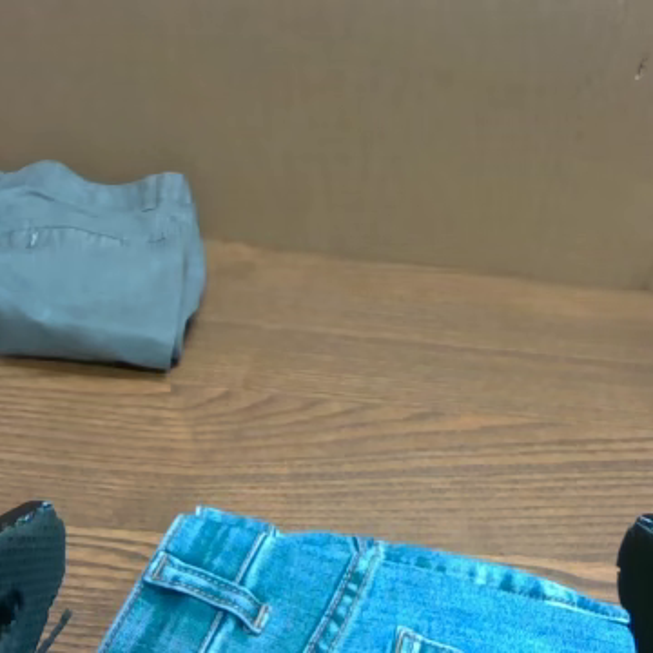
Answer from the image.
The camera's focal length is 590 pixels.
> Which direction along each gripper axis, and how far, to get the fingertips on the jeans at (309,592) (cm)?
left: 1.7; down: 15.4; forward: 11.7
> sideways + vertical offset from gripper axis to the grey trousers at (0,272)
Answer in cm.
left: 23.4; down: 6.8
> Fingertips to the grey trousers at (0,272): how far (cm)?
38.5
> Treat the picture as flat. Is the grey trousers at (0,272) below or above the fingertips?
above
